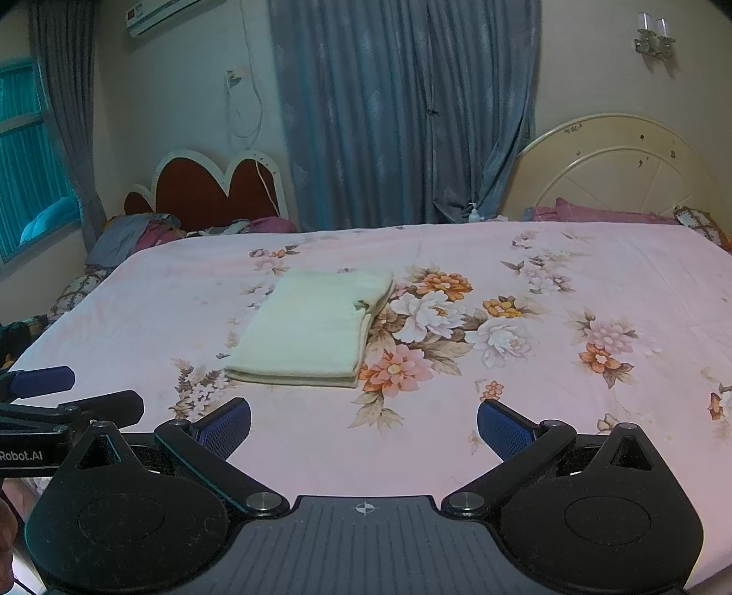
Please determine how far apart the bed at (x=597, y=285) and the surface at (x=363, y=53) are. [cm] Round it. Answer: 164 centimetres
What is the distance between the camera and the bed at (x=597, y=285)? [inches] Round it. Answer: 21 inches
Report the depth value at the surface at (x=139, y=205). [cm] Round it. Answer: 215 centimetres
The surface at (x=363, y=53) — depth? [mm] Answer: 1488 millimetres
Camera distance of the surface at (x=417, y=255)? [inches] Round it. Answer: 28 inches
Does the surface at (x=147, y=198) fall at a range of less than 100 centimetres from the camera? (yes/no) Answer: no
